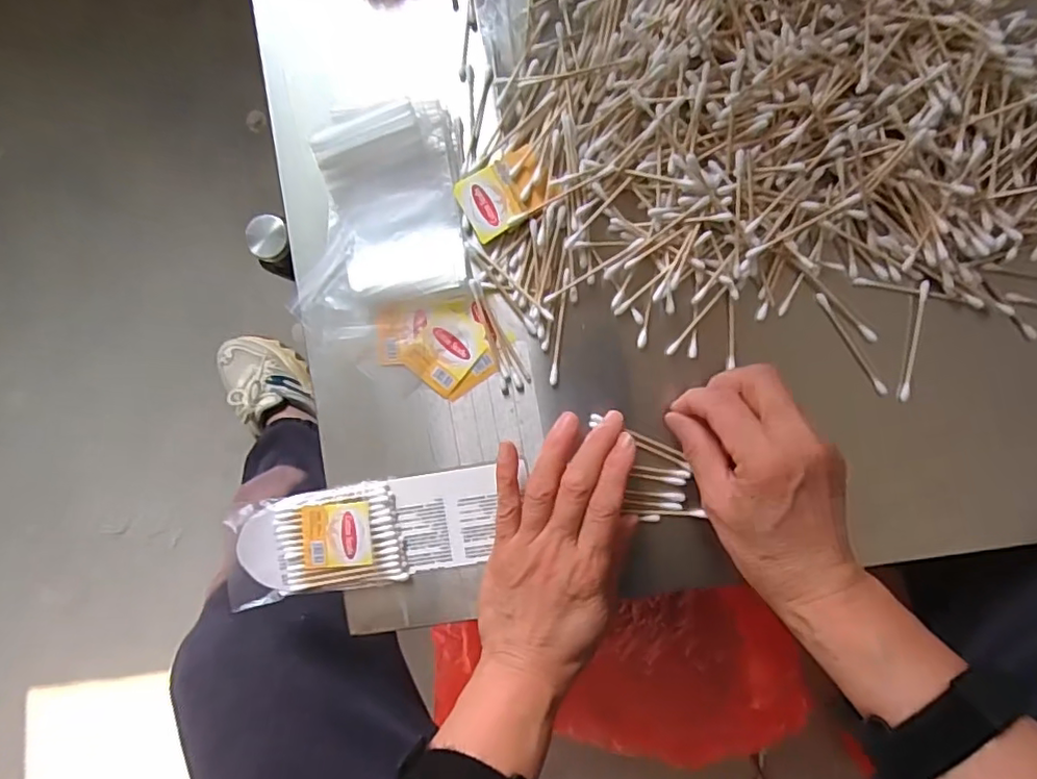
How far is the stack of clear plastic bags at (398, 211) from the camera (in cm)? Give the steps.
Edge pixels: (389, 101), (389, 299)
Physical size ≈ 12.3 cm
Size in pixels = 299 - 101 = 198 px
Focal length ≈ 620 px
Distance from the camera = focal length * physical size / size in pixels = 620 * 12.3 / 198 = 38.5 cm
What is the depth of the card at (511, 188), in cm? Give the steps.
Edge pixels: (465, 218), (544, 171)
Physical size ≈ 5.6 cm
Size in pixels = sqrt((544 - 465)^2 + (218 - 171)^2) = 92 px
Distance from the camera = focal length * physical size / size in pixels = 620 * 5.6 / 92 = 37.7 cm
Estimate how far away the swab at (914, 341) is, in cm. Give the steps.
Edge pixels: (925, 279), (902, 402)
Physical size ≈ 7.4 cm
Size in pixels = sqrt((925 - 902)^2 + (402 - 279)^2) = 125 px
Distance from the camera = focal length * physical size / size in pixels = 620 * 7.4 / 125 = 36.7 cm
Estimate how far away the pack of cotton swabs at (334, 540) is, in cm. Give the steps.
Edge pixels: (226, 580), (405, 546)
Physical size ≈ 11.6 cm
Size in pixels = sqrt((405 - 226)^2 + (580 - 546)^2) = 182 px
Distance from the camera = focal length * physical size / size in pixels = 620 * 11.6 / 182 = 39.5 cm
